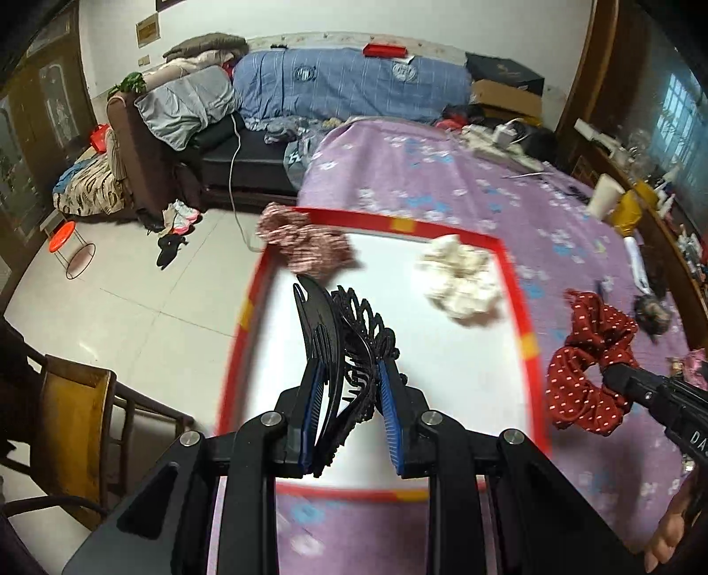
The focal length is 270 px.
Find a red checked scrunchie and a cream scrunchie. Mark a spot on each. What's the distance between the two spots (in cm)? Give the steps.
Red checked scrunchie: at (305, 248), depth: about 23.5 cm
Cream scrunchie: at (460, 279), depth: about 24.2 cm
Difference in the image plane: about 14.5 cm
Depth difference = 24.2 - 23.5 = 0.7 cm
Distance = sqrt(difference in the image plane^2 + depth difference^2) = sqrt(14.5^2 + 0.7^2) = 14.5 cm
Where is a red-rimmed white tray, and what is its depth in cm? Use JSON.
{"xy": [522, 310], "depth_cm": 24.0}
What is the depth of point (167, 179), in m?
1.234
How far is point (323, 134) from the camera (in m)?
1.153
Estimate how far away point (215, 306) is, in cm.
110.5
